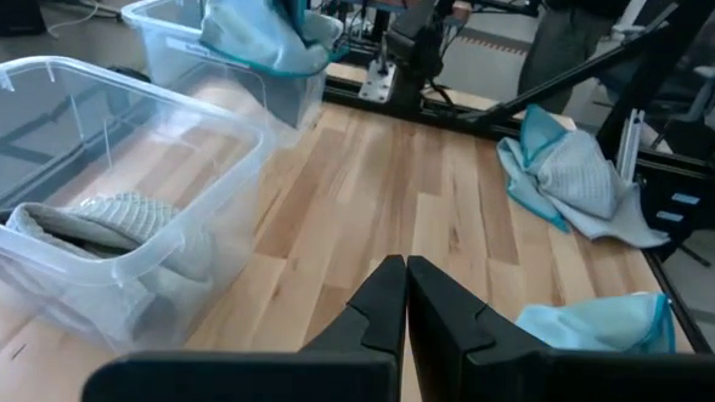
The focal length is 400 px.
Query: Which is closer to where the photo was taken from, pixel (367, 341) or pixel (519, 119)? Reply in plain English.
Result: That would be pixel (367, 341).
Query: Pixel (105, 300) is how far from the camera? Reply in plain English.
Result: 264 mm or so.
Query: Please estimate how far pixel (10, 37) lies from pixel (367, 341). Reply in plain English.
Result: approx 3646 mm
Query: Pixel (51, 18): how much farther than pixel (448, 170)? Reply in plain English.
Result: Just about 2392 mm.
Query: Depth reading at pixel (10, 37)? Reply in plain English.
Result: Somewhere near 2680 mm.
Query: What is the depth value of pixel (144, 228)? Reply in plain English.
Result: Somewhere near 328 mm.
